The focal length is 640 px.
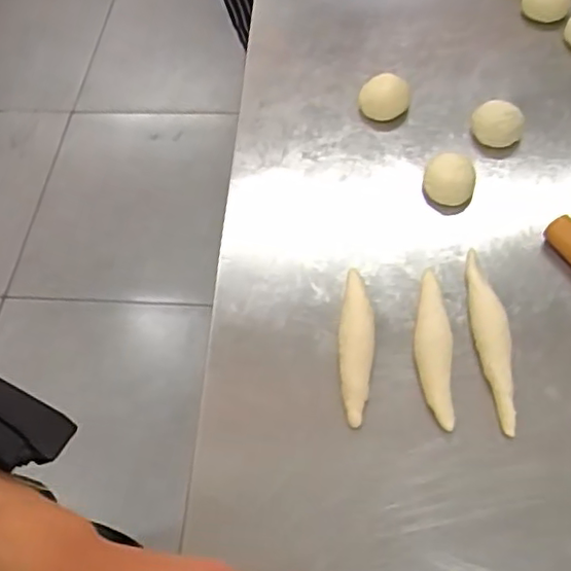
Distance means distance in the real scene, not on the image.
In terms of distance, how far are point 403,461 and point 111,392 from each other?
100.7cm

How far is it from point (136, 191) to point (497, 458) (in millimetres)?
1504

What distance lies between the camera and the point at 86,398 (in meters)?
1.36

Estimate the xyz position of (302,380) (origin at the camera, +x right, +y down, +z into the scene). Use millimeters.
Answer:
(14, 75, 509)

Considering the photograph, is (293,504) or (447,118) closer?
(293,504)

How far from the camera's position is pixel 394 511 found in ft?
1.49

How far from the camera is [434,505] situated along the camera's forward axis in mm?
455

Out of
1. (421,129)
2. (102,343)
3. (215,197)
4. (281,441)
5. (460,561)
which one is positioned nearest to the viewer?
(460,561)

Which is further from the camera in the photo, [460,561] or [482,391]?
[482,391]

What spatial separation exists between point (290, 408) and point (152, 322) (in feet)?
3.35

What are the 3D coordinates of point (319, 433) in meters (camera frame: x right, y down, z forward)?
(0.026, 0.112, 0.486)

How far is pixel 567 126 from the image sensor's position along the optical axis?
61.8 cm

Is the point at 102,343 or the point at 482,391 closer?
the point at 482,391

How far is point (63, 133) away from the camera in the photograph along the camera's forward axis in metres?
1.86

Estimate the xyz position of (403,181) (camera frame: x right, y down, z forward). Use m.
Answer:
(0.117, -0.103, 0.630)

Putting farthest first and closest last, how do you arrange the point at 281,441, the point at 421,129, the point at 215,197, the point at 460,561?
the point at 215,197, the point at 421,129, the point at 281,441, the point at 460,561

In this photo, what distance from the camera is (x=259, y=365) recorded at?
1.721 ft

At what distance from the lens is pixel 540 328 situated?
1.673 feet

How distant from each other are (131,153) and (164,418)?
2.797 ft

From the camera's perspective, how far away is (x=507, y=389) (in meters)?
0.48

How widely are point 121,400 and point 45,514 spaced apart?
3.249 feet

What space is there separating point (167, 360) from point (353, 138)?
0.89 m

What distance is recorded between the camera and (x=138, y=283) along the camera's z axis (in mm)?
1612
